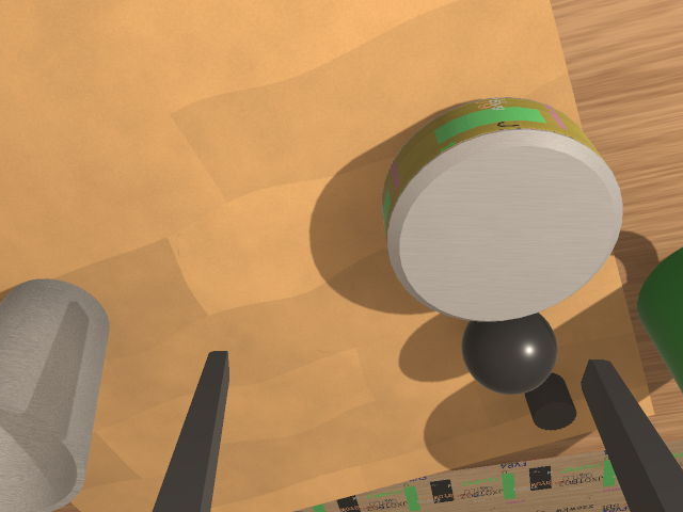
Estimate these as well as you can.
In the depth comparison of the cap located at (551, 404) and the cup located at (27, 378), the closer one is the cup.
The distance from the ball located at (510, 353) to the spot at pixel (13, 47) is 22 centimetres.
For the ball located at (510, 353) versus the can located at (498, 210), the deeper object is the ball.
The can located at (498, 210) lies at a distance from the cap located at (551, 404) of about 13 centimetres.
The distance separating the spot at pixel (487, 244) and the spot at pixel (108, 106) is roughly 15 centimetres.
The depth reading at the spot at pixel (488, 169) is 23 centimetres.
